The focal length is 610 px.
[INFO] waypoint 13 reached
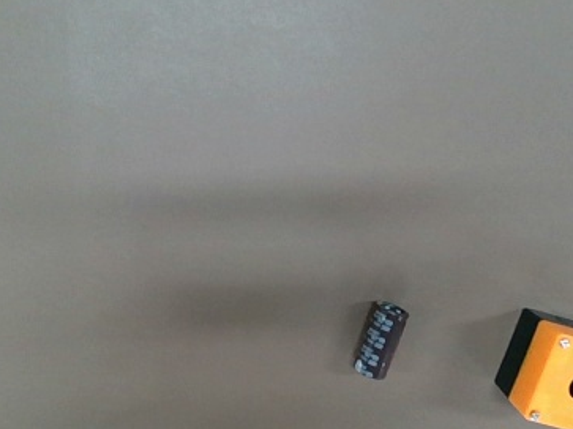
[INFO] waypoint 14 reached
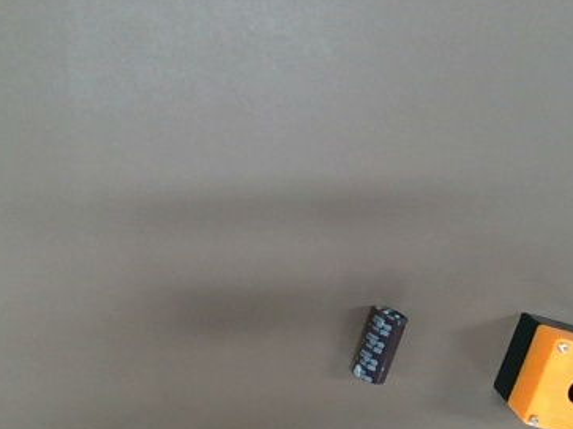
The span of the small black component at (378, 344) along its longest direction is 0.07 metres.
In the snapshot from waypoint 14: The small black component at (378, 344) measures 0.03 metres across.
